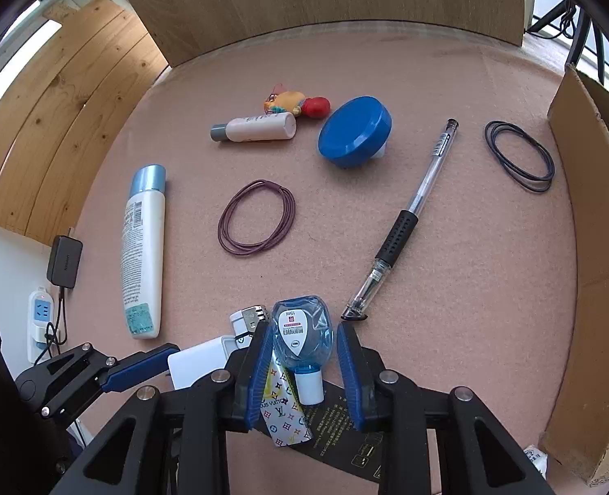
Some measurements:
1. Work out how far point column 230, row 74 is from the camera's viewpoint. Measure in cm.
24.0 cm from the camera.
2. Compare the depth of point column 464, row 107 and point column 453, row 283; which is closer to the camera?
It looks like point column 453, row 283 is nearer.
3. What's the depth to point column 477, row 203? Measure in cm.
About 12.2 cm from the camera.
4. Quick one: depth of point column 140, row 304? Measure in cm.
Somewhere near 14.8 cm.
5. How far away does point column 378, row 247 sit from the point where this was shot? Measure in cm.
It's about 13.4 cm away.
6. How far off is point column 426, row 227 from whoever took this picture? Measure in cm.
Approximately 12.8 cm.
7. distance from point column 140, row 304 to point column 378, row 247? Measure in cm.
~16.2 cm
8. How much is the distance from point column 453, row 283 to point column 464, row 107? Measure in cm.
Around 13.5 cm, point to point.
